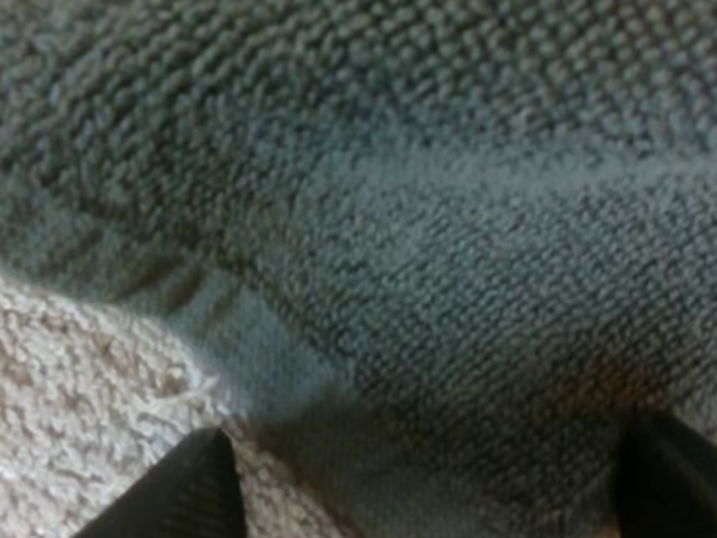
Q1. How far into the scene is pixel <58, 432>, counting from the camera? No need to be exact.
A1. 11 cm.

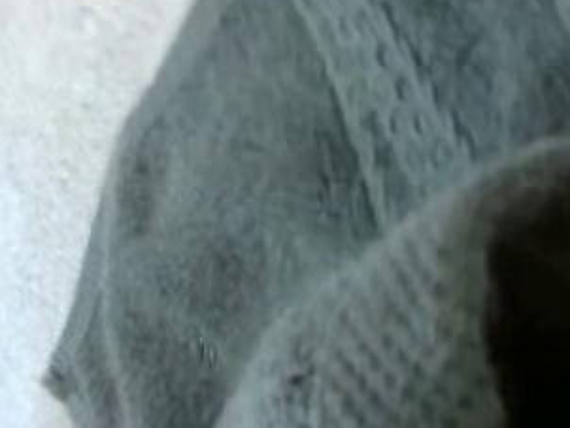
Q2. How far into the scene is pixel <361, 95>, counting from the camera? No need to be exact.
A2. 21 cm.

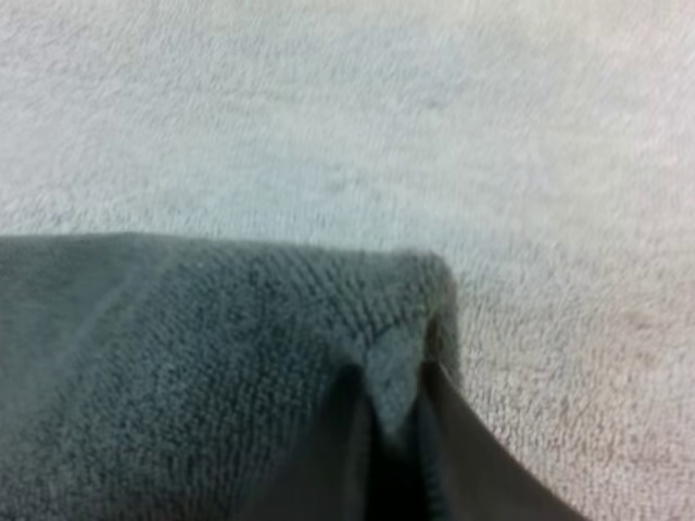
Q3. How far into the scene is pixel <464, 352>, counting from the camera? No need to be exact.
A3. 22 cm.

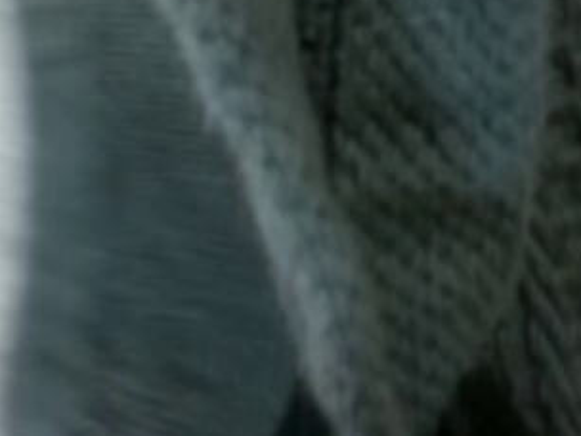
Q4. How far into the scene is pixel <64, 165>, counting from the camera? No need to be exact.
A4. 17 cm.

